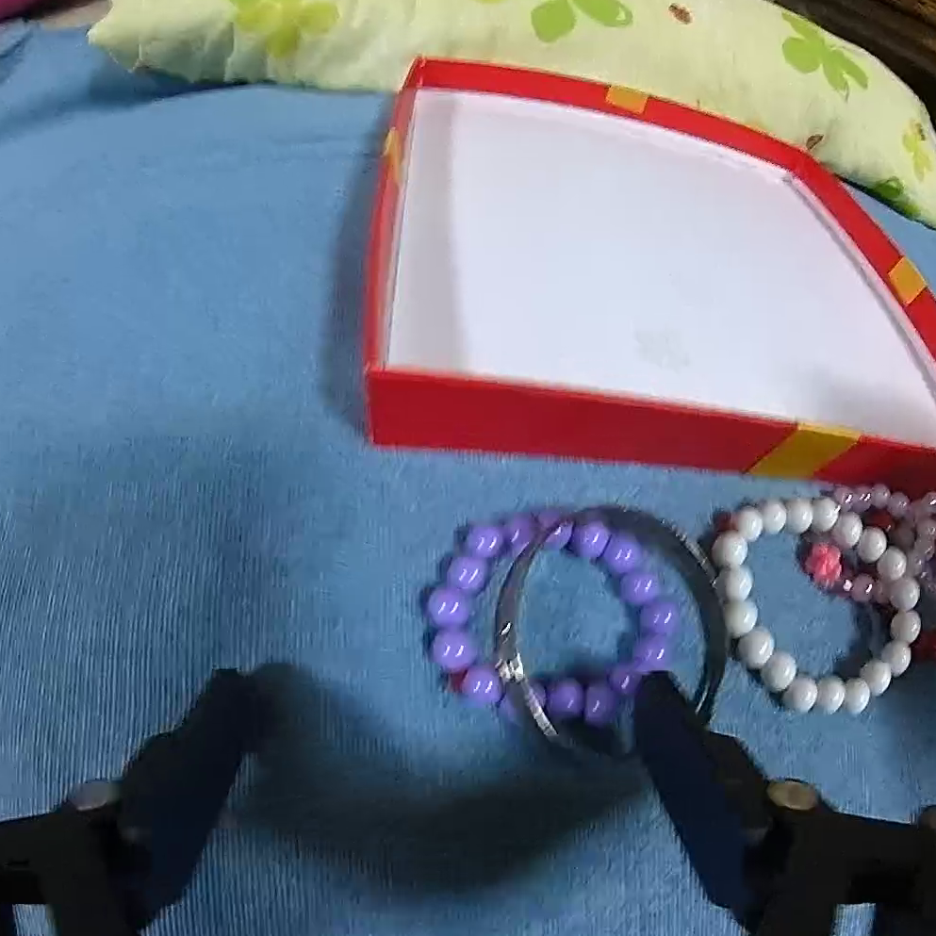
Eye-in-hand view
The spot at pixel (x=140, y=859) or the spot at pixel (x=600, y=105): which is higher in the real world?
spot at pixel (x=140, y=859)
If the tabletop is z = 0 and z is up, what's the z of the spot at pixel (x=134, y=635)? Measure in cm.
0.0
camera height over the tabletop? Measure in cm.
12.5
